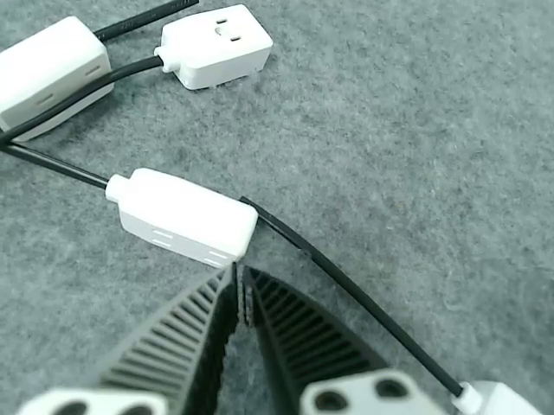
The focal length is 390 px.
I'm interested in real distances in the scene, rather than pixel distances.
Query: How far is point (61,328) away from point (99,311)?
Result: approx. 0.6 inches
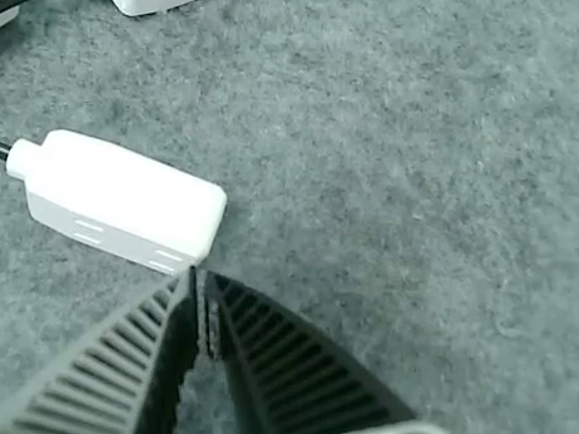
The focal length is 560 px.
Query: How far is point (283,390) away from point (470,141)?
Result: approx. 6.6 inches
